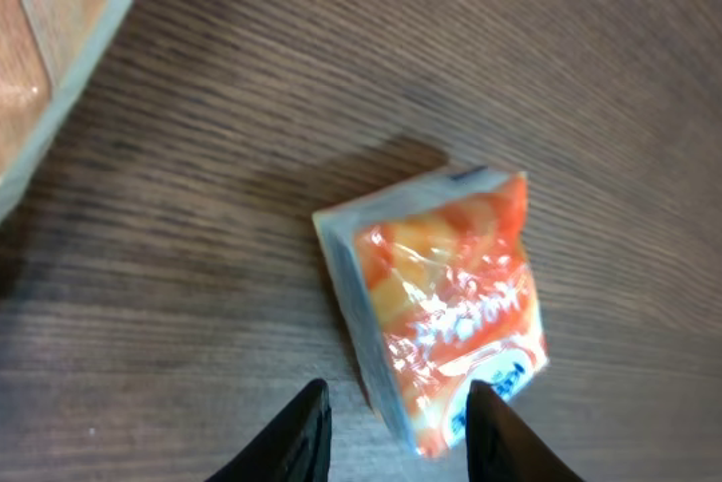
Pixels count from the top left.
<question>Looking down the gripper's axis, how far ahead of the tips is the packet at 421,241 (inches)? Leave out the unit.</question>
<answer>0.9</answer>
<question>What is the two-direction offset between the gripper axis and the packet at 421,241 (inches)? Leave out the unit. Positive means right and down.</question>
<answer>(0.2, -1.1)</answer>
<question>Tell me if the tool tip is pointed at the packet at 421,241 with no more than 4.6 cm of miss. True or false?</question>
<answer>True</answer>
